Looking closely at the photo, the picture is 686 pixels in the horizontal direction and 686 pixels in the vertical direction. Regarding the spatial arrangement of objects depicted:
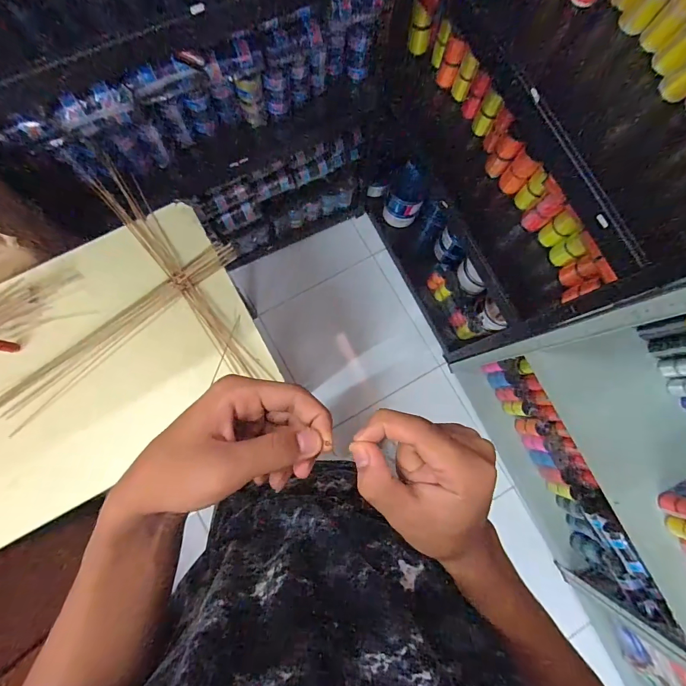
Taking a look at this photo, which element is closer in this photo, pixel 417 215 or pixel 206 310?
pixel 206 310

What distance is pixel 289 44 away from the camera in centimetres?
74.9

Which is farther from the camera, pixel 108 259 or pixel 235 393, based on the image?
pixel 108 259

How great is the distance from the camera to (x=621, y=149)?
642 millimetres

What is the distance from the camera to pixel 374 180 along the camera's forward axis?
131.4cm

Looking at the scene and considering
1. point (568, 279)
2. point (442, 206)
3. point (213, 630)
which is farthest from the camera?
point (442, 206)

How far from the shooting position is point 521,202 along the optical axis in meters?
0.873

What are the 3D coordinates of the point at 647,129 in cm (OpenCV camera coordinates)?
(49.9, -35.0, 60.4)

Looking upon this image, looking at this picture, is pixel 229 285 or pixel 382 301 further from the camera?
pixel 382 301

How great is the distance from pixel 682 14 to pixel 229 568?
88.7 centimetres

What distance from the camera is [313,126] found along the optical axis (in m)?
0.980

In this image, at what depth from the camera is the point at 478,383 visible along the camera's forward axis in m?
1.321

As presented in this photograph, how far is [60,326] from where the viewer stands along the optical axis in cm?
63.8

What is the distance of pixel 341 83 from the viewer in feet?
2.999

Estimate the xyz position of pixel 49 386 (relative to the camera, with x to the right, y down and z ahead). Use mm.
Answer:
(-489, 72, 616)

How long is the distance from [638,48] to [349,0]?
519 mm

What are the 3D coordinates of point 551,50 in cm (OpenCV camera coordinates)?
(36.9, -51.9, 65.4)

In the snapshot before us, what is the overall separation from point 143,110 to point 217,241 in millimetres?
392

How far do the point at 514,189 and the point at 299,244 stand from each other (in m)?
0.805

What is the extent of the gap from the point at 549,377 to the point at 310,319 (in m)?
0.946

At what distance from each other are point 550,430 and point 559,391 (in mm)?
392

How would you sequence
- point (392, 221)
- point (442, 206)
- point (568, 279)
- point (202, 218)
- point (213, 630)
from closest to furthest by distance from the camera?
point (213, 630) → point (568, 279) → point (202, 218) → point (442, 206) → point (392, 221)

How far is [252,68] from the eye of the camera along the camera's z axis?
75.9 cm
